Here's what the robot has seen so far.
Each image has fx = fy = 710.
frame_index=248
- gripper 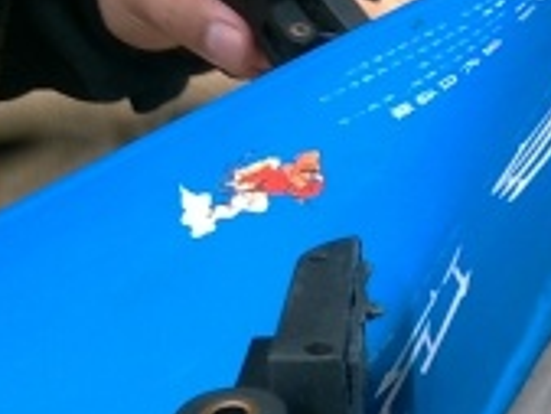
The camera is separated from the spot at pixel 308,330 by 7.9 cm.
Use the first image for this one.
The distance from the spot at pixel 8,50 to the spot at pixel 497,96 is 23.8 cm.
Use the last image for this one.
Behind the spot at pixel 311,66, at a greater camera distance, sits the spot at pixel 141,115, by 20.5 cm.
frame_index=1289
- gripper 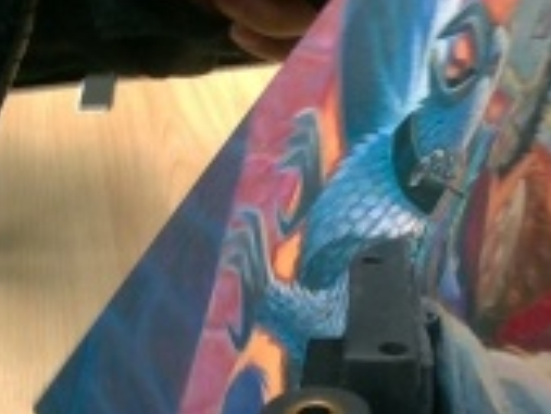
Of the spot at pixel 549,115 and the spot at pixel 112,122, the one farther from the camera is the spot at pixel 112,122.
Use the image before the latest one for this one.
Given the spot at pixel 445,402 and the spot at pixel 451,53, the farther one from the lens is the spot at pixel 451,53.
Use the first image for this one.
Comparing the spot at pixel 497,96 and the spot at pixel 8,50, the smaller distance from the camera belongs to the spot at pixel 497,96.
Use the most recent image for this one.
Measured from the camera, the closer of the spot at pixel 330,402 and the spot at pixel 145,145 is the spot at pixel 330,402.
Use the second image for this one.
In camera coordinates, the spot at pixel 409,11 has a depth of 13.9 cm.
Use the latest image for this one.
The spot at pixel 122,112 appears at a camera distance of 50.6 cm.
